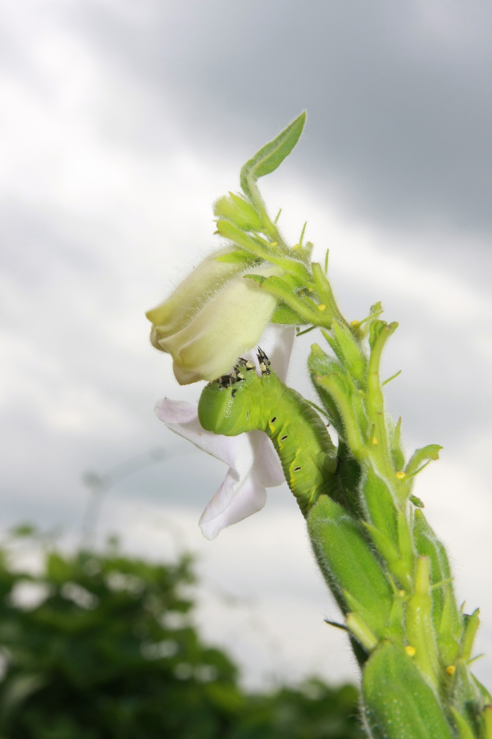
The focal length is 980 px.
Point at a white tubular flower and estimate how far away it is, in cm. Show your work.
Pixel: (235, 448)
Endpoints: (213, 537), (271, 324)
Size in pixels = sqrt((271 - 213)^2 + (537 - 324)^2) = 221 px
Actual size: about 4.0 cm
Distance = focal length * actual size / size in pixels = 980 * 4.0 / 221 = 17.7 cm
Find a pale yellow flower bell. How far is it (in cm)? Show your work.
Pixel: (212, 319)
Endpoints: (173, 369), (265, 263)
Size in pixels = sqrt((265 - 173)^2 + (369 - 263)^2) = 140 px
Actual size: about 2.2 cm
Distance = focal length * actual size / size in pixels = 980 * 2.2 / 140 = 15.4 cm
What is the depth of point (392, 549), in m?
0.142
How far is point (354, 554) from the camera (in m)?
0.144
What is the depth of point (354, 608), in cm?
14.1
